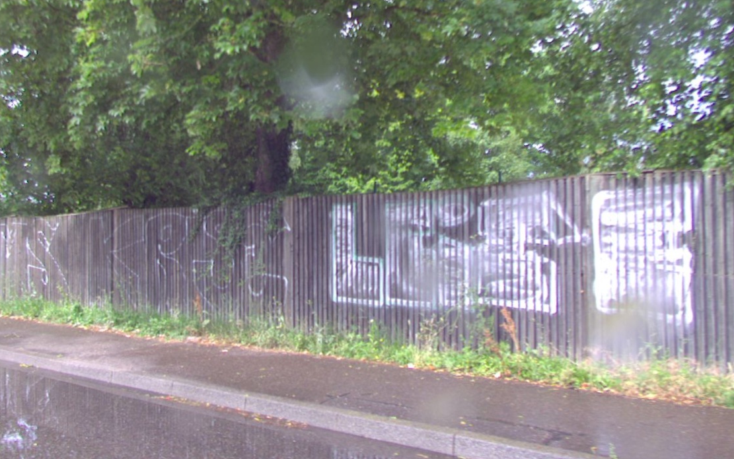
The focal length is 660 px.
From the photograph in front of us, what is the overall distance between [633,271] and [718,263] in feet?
2.30

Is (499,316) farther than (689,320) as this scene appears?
Yes

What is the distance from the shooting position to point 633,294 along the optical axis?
6.90 metres

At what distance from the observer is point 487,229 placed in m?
7.66

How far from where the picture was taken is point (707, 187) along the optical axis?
6589 millimetres

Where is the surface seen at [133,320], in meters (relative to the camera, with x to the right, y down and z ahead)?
(-3.67, 1.39, 9.91)

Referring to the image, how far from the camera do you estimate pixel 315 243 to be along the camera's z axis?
8.85m

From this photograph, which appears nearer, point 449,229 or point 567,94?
point 567,94

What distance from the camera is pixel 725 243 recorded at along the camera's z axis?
652 cm

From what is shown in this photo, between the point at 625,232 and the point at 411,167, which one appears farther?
the point at 411,167

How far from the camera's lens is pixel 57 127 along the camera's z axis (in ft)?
27.9

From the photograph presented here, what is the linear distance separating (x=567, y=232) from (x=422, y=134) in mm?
3182

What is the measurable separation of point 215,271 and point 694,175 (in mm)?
6188

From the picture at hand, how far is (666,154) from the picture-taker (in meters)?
6.82

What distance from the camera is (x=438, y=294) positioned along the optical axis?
26.1 feet

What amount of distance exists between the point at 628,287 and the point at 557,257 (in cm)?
70

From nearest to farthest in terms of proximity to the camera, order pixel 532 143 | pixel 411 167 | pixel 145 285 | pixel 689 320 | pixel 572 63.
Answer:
pixel 689 320 < pixel 572 63 < pixel 411 167 < pixel 145 285 < pixel 532 143

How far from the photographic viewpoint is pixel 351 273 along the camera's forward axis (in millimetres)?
8551

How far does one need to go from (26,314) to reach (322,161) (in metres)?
6.19

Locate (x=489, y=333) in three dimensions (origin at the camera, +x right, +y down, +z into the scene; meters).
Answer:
(1.26, 1.08, 7.30)

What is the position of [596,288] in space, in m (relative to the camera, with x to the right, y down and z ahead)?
(2.25, 0.57, 7.04)

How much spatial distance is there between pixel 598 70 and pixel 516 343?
316cm

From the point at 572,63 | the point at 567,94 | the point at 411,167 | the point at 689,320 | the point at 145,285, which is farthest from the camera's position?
the point at 145,285
